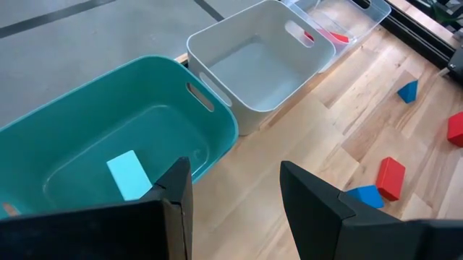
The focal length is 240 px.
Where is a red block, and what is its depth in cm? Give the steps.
Pixel: (389, 180)
Opposite edges: (378, 176), (402, 181)
Size in pixels = √((402 - 378)² + (181 - 176)²) = 25 px
Real size ≈ 3.5 cm
Depth = focal length × real size / size in pixels = 240 × 3.5 / 25 = 33.6 cm
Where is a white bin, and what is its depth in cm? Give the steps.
Pixel: (255, 64)
Opposite edges: (223, 21), (291, 94)
Size in pixels = √((291 - 223)² + (94 - 21)²) = 100 px
Real size ≈ 16.0 cm
Depth = focal length × real size / size in pixels = 240 × 16.0 / 100 = 38.4 cm
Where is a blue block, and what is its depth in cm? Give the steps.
Pixel: (407, 92)
Opposite edges: (402, 98), (416, 87)
Size in pixels = √((416 - 402)² + (98 - 87)²) = 18 px
Real size ≈ 3.3 cm
Depth = focal length × real size / size in pixels = 240 × 3.3 / 18 = 44.0 cm
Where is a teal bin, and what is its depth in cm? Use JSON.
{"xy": [147, 111], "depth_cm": 31.5}
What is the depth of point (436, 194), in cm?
36.6
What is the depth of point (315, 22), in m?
0.504
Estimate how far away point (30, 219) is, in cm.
3.6
